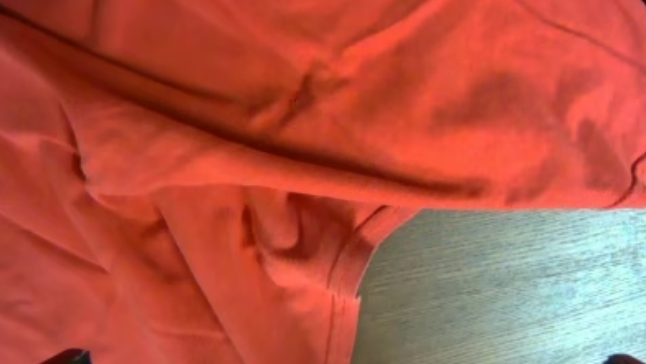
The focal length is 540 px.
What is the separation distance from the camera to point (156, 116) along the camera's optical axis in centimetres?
26.7

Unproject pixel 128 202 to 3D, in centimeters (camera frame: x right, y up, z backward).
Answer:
(-9.9, -1.1, -27.7)

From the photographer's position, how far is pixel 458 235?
284mm

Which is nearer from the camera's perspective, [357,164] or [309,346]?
[357,164]

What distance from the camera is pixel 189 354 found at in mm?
299

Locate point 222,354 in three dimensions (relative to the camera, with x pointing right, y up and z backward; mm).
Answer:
(-56, -96, -300)

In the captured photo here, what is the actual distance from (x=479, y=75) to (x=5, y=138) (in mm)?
238

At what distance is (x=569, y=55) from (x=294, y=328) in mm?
201

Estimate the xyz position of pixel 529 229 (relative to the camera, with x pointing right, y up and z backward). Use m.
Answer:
(0.111, -0.025, -0.283)

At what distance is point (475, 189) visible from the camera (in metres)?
0.275

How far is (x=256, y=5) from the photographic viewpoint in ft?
0.837

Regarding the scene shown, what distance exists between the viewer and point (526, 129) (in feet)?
0.878

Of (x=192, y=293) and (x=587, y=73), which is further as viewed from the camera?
(x=192, y=293)

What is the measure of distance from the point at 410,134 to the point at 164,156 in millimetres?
124

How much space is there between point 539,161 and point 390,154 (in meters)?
0.077

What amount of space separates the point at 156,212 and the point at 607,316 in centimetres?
25.5

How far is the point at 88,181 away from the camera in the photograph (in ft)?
0.885

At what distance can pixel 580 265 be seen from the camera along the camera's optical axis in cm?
28.9

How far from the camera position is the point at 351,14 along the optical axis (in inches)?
10.05

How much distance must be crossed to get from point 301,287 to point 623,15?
21.3 cm
